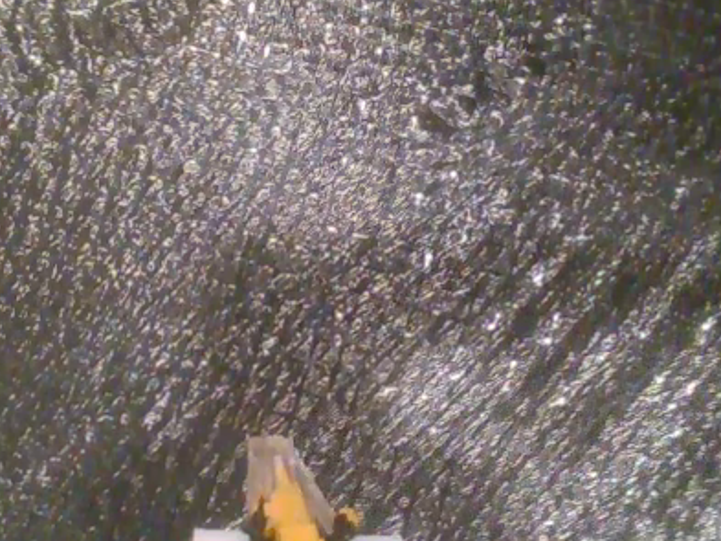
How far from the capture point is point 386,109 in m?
0.362

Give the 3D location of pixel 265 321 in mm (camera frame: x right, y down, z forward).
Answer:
(-30, 16, 355)

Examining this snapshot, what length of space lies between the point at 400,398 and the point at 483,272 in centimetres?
4.8

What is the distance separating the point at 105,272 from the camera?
35.8cm

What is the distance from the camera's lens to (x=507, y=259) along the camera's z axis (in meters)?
0.355

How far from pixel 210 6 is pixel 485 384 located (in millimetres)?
151

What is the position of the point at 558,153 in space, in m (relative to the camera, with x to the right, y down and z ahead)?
(0.062, -0.037, 0.359)

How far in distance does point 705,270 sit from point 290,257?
129 mm

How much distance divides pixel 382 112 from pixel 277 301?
6.9cm

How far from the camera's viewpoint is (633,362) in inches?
13.73

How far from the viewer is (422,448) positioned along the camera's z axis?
1.143 feet

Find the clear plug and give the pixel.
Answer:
(277, 466)

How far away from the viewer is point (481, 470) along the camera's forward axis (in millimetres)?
347

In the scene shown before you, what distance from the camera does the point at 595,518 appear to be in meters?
0.345

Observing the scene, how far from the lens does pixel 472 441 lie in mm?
348
